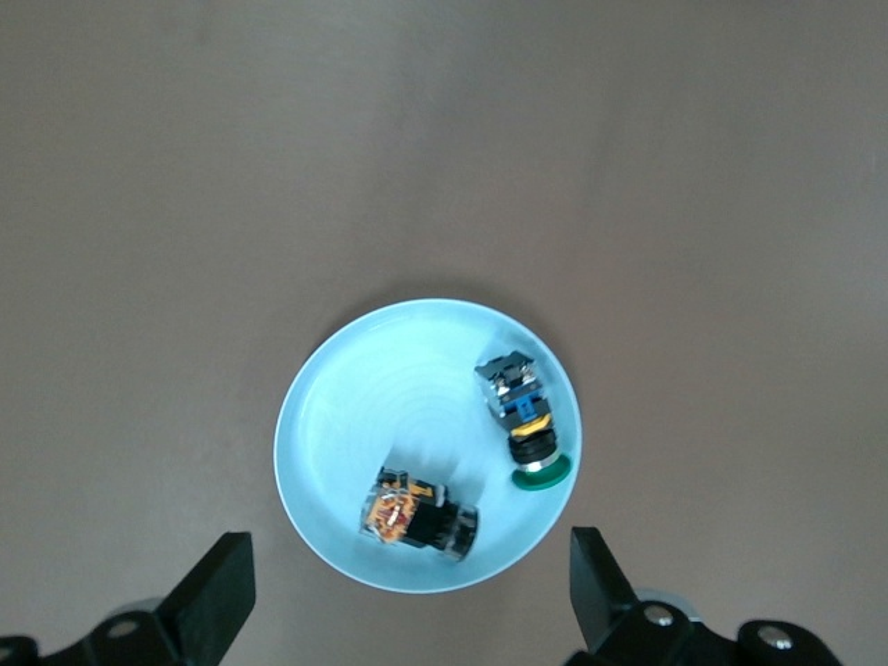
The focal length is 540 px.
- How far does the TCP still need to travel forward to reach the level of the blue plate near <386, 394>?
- 166 mm
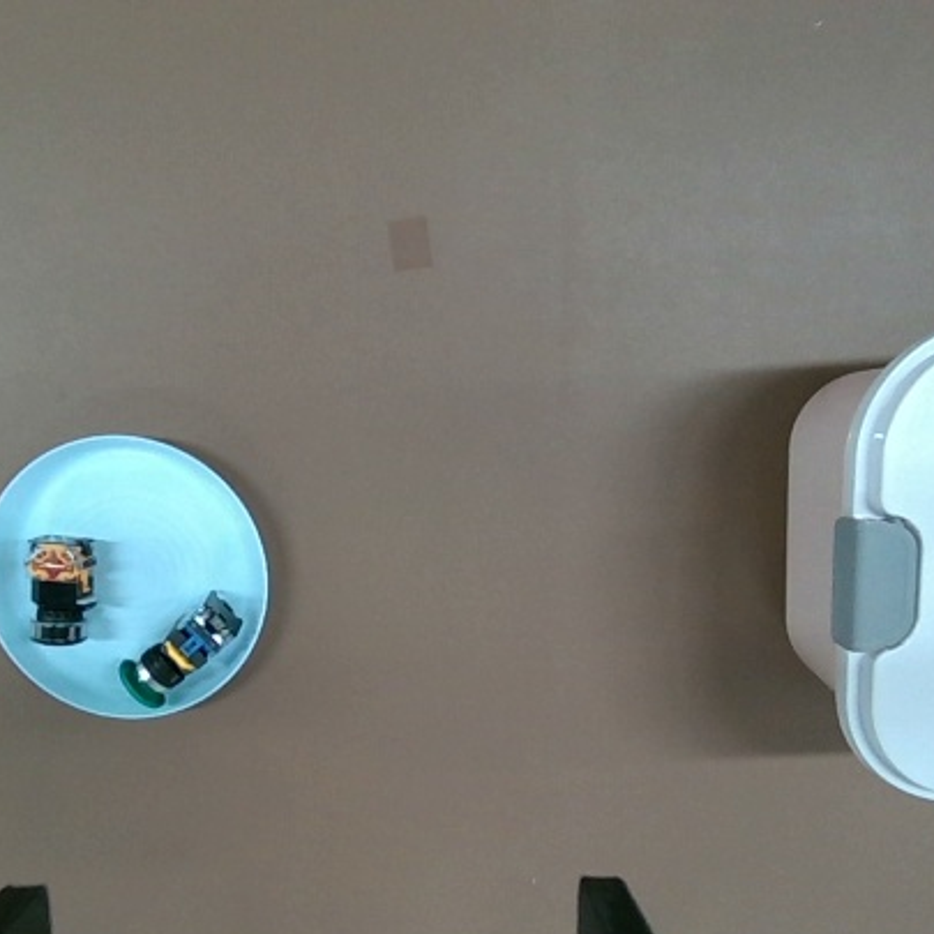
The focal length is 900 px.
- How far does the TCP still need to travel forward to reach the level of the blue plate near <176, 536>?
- 421 mm
